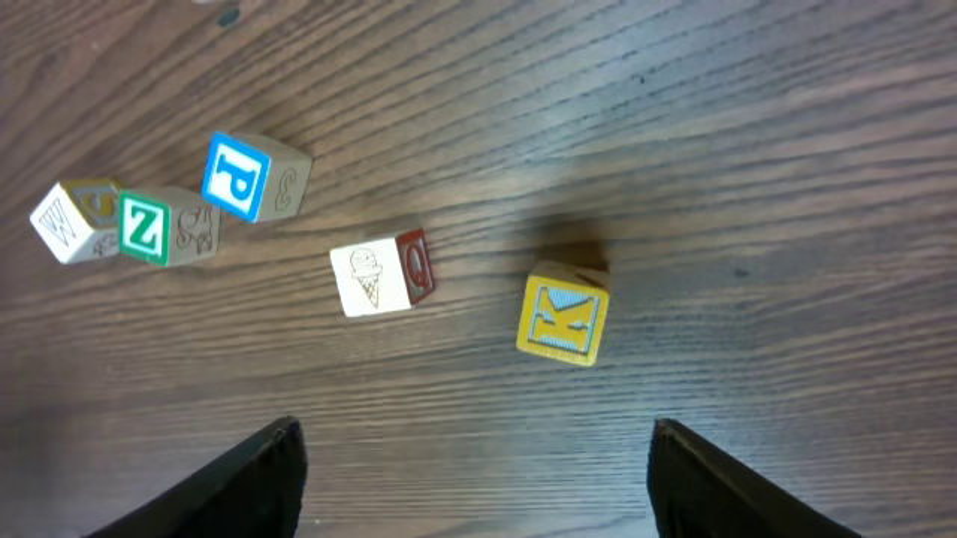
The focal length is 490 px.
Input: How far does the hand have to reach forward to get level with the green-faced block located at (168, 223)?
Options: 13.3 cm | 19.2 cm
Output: 13.3 cm
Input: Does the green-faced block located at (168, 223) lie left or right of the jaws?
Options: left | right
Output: left
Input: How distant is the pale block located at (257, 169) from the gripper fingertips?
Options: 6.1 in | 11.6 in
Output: 6.1 in
